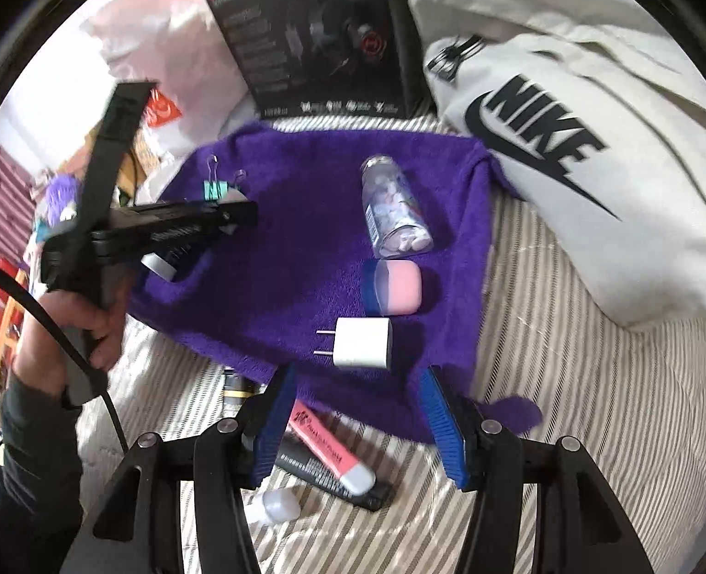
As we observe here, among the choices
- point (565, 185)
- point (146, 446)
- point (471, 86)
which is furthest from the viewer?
point (471, 86)

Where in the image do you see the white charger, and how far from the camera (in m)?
[364, 350], 0.141 m

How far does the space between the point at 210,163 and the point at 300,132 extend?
0.399 feet

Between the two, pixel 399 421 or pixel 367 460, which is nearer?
pixel 399 421

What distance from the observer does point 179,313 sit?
0.214 m

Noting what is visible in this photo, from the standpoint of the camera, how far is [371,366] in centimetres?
14.0

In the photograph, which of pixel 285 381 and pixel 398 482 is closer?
pixel 285 381

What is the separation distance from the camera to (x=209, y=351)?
0.498 ft

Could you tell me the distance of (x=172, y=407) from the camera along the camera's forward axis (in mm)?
180

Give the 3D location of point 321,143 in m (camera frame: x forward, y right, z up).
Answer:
(0.235, -0.029, 0.132)

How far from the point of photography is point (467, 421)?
0.240ft

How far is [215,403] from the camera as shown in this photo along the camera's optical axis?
17.6 cm

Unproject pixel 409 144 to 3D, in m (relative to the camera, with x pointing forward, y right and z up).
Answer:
(0.207, 0.045, 0.116)

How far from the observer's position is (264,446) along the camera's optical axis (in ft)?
0.227

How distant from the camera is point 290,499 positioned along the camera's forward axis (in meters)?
0.126

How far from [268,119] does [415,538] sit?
0.472 m

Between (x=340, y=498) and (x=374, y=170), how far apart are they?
21.4cm

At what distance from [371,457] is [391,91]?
12.80 inches
